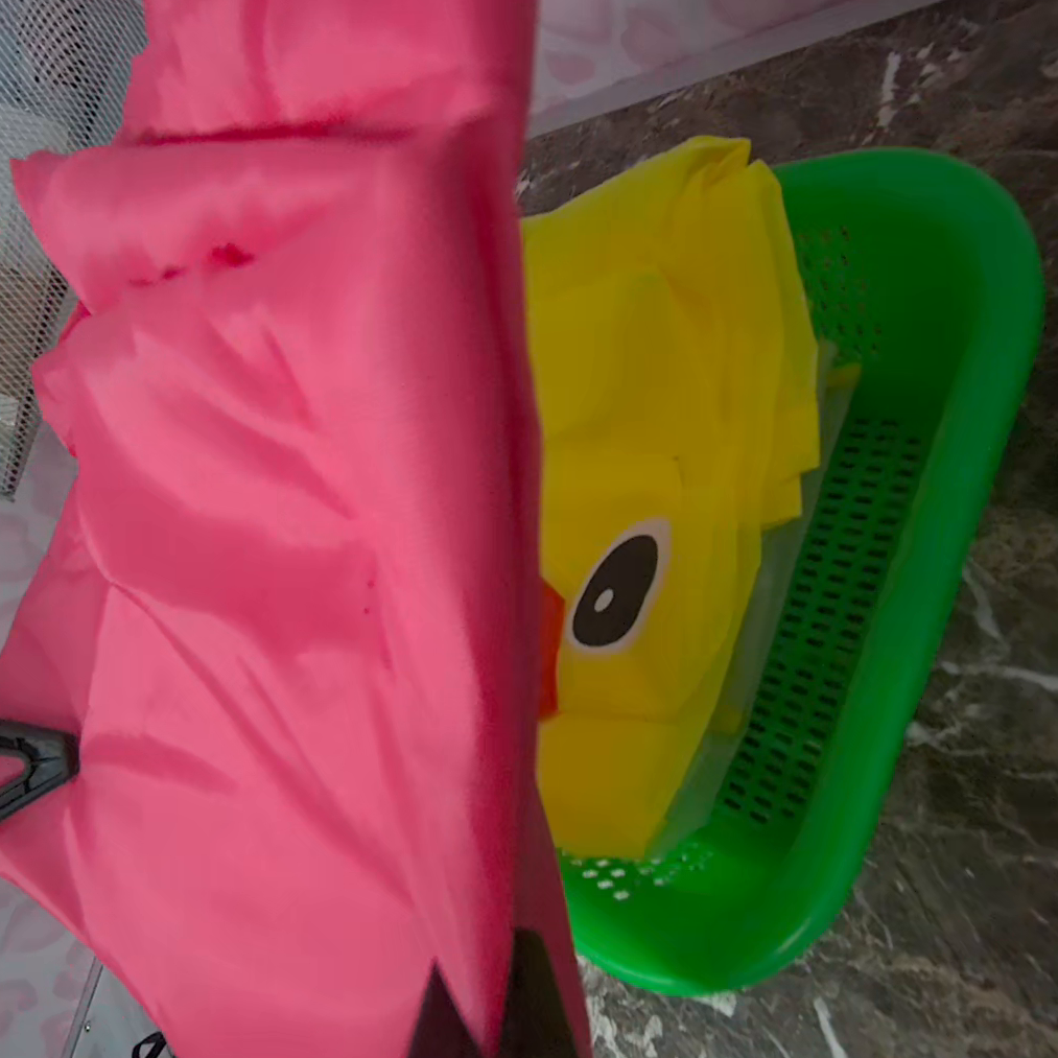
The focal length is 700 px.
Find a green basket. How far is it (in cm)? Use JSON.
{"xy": [919, 259], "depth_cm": 23.7}
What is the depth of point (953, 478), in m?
0.19
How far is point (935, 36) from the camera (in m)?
0.33
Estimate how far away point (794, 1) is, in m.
0.40
